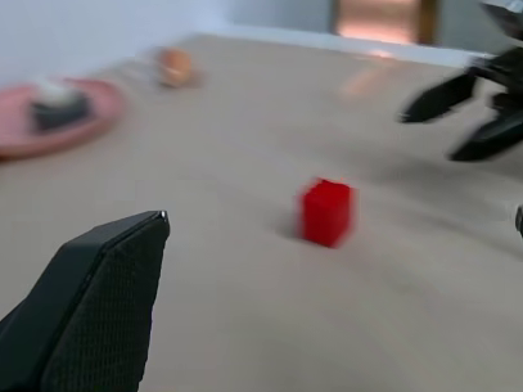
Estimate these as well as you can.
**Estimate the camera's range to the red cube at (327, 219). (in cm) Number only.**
36

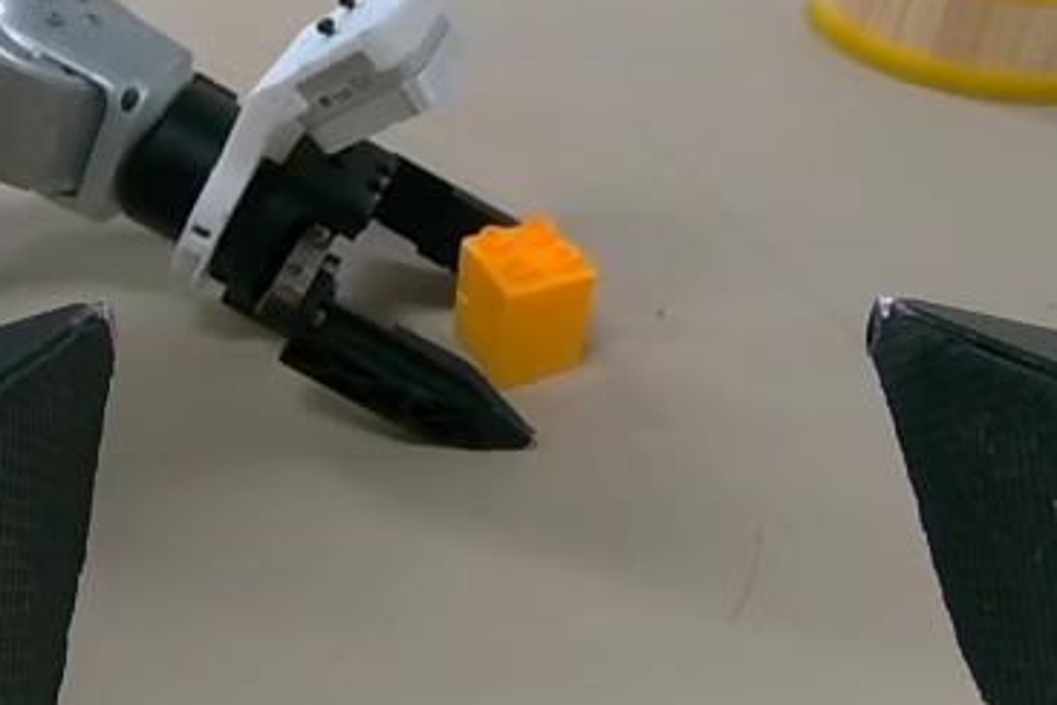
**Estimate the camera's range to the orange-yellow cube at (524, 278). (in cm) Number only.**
34

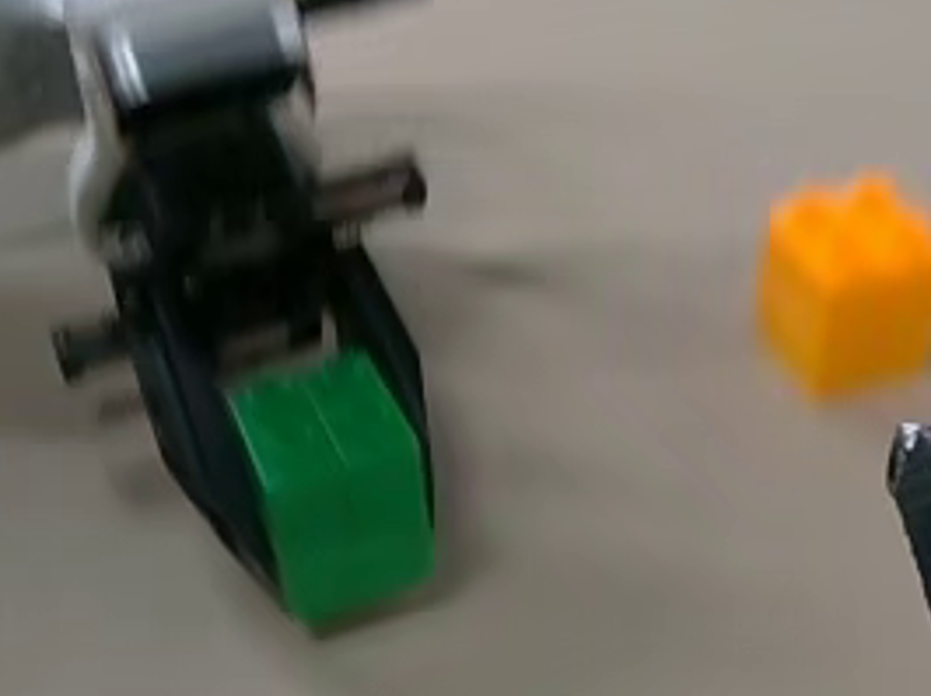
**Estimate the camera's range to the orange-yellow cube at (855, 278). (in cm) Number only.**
31

